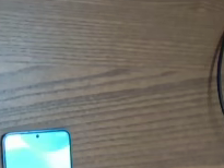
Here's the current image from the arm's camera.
[request] does the spot at (148, 55) exceed 330 millimetres in distance from the camera
Reply YES or NO.
[reply] YES
[request] closer to camera: the spot at (192, 50) or the spot at (2, 55)?
[reply] the spot at (2, 55)
[request] Range to the spot at (182, 43)?
[reply] 481 millimetres
[request] Farther one, the spot at (222, 160) or the spot at (91, 49)?
[reply] the spot at (222, 160)
[request] From where this photo was taken, how far away is the spot at (159, 94)?
[reply] 456 millimetres
[request] Any idea how far the spot at (148, 55) is from the spot at (2, 55)?
[reply] 179 millimetres
[request] Straight-line distance, the spot at (182, 43) to the spot at (222, 160)?
[reply] 162 millimetres
